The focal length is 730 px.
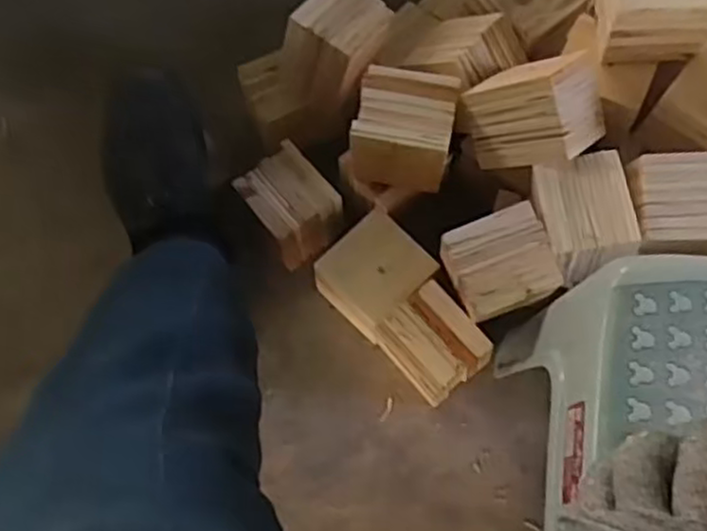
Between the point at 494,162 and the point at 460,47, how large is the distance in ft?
0.436

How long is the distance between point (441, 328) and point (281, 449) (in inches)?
8.70

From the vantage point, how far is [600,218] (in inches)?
26.11

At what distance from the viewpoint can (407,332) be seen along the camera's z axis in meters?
0.723

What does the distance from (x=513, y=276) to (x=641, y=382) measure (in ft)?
0.665

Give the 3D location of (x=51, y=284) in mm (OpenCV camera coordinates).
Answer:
(-417, 27, 1010)

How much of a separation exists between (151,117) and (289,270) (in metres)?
0.238

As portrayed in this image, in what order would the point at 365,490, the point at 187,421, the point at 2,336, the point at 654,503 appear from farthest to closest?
the point at 2,336
the point at 365,490
the point at 187,421
the point at 654,503

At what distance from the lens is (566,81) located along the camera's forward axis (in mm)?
667

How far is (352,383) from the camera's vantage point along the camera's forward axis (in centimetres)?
81.0

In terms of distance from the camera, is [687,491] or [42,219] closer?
[687,491]

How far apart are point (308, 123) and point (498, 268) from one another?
329 millimetres

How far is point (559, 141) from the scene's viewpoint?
2.192 feet

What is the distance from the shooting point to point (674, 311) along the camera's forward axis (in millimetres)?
495

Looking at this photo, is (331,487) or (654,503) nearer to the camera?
(654,503)

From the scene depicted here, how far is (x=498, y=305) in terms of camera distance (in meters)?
0.661

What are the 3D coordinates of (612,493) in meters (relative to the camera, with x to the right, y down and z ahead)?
(0.130, 0.115, 0.367)

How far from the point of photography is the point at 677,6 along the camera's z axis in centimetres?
67.2

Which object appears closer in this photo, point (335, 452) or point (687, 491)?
point (687, 491)

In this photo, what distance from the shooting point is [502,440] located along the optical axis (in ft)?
2.537

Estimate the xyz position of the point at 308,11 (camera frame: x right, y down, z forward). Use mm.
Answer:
(-47, -263, 759)

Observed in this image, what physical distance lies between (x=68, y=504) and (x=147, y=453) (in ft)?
0.164

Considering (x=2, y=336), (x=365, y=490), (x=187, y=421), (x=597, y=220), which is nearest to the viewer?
(x=187, y=421)
